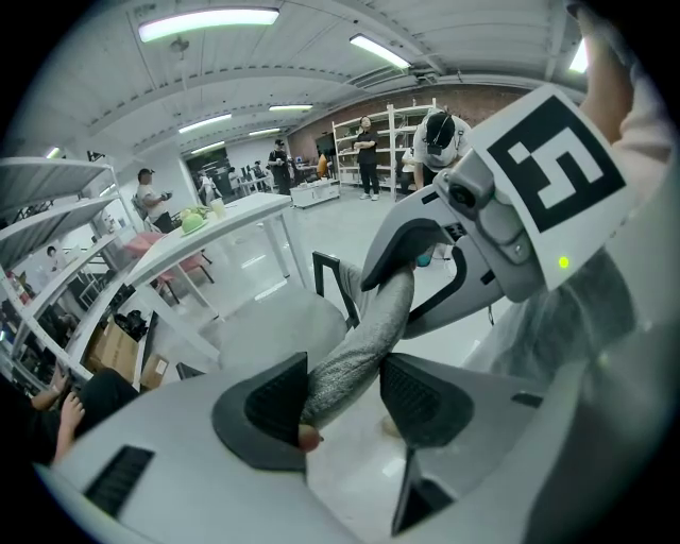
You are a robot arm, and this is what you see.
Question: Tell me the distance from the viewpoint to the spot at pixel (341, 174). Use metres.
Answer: About 4.713 m

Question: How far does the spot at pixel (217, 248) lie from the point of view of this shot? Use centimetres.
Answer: About 236.4 cm

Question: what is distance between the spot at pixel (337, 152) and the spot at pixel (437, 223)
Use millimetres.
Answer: About 5410 mm

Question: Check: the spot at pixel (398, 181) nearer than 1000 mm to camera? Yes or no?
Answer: No

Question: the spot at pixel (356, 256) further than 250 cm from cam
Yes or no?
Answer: No

